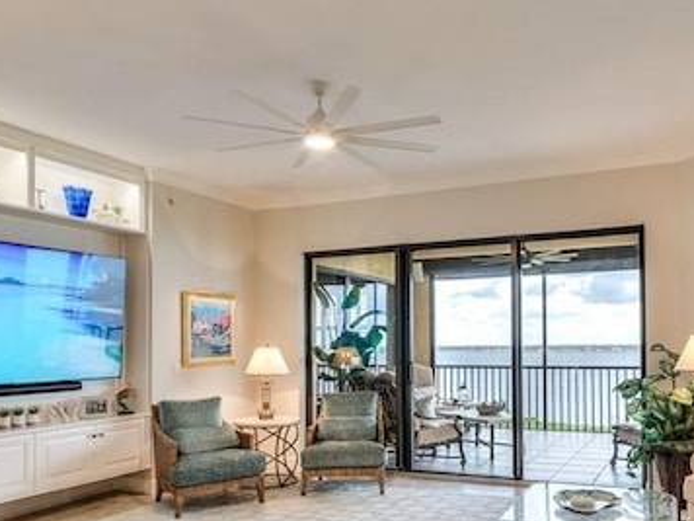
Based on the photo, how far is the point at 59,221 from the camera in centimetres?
524

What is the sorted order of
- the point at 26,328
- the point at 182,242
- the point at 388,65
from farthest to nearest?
the point at 182,242 → the point at 26,328 → the point at 388,65

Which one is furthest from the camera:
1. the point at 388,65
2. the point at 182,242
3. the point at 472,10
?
the point at 182,242

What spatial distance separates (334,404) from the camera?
558cm

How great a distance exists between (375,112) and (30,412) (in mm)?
3380

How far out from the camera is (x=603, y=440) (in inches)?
274

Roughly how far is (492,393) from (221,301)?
3343mm

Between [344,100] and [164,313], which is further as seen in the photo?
[164,313]

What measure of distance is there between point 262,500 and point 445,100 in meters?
3.39

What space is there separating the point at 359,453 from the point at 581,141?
124 inches

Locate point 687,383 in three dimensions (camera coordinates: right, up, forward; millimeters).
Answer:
(2691, -962, 4414)

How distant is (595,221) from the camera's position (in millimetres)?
5073

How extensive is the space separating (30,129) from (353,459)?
3480mm

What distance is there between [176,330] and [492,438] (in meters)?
3.31

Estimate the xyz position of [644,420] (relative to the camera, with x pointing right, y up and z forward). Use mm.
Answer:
(2158, -1154, 4058)

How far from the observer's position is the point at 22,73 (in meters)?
3.85

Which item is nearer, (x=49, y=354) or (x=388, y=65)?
(x=388, y=65)

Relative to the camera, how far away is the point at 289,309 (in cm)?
646

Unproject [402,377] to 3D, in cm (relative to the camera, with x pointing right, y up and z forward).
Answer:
(57, -118, 594)

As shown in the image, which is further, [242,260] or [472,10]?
[242,260]

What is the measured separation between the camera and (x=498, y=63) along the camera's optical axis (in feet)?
11.3

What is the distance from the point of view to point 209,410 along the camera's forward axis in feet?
17.4

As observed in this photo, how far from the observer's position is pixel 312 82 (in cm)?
374
